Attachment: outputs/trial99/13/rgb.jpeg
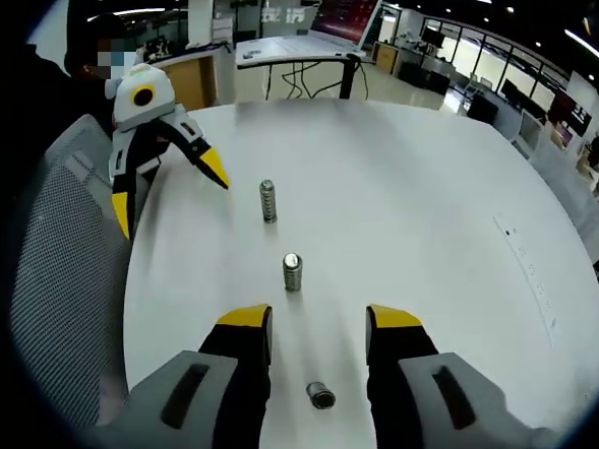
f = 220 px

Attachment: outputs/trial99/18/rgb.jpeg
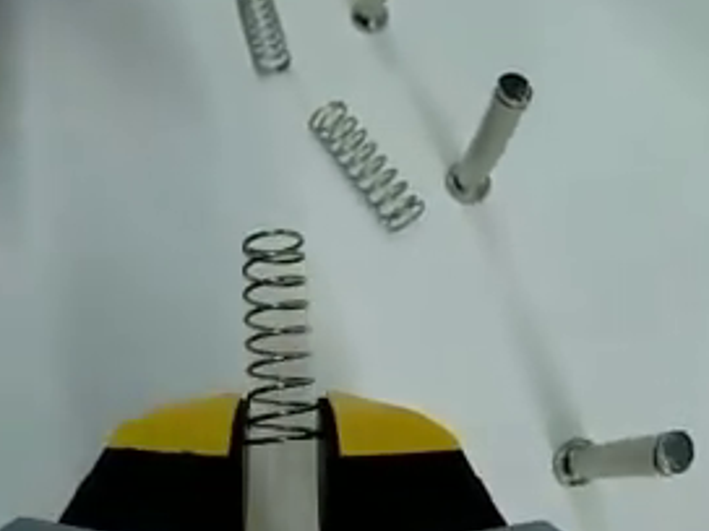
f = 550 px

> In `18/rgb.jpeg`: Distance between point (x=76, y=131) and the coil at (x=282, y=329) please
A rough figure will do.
approx 5 inches
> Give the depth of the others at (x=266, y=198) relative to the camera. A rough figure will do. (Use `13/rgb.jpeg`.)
That's 9 inches.
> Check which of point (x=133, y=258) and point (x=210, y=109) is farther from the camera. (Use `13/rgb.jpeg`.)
Point (x=210, y=109) is more distant.
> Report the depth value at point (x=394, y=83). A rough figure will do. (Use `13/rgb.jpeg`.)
The camera is 119 inches from point (x=394, y=83).
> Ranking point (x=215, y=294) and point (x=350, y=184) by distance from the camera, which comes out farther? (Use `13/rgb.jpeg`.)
Point (x=350, y=184) is further.
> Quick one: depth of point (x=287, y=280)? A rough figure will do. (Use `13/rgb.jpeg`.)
Close to 7 inches.
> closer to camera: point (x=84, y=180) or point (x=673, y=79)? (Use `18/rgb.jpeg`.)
Point (x=84, y=180), I think.
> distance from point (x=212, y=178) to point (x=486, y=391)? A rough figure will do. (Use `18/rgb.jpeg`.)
About 5 inches, straight-line.
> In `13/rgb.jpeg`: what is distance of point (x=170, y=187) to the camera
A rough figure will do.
Close to 11 inches.
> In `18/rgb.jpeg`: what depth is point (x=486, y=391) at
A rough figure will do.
Looks like 7 inches.
